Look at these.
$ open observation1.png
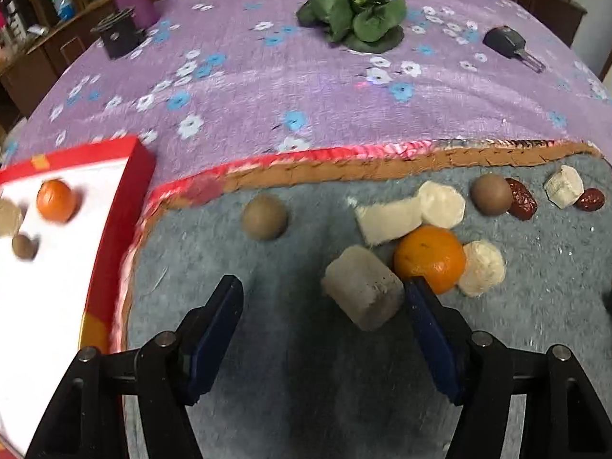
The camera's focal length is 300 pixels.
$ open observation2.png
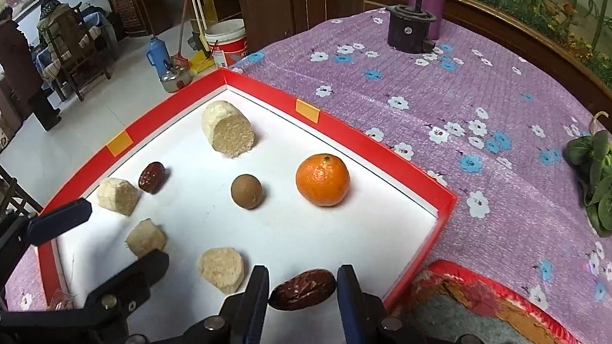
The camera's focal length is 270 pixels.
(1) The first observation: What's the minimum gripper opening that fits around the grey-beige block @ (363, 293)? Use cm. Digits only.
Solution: 3.6
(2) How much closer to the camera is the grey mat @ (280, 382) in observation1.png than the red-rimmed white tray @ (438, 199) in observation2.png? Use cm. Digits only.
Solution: 4.7
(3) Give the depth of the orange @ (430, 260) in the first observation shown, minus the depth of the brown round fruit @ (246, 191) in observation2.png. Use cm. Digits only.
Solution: -4.9
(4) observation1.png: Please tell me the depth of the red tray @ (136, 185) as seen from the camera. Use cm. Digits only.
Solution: 16.4
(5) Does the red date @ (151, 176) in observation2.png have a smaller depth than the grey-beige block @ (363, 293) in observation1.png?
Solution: no
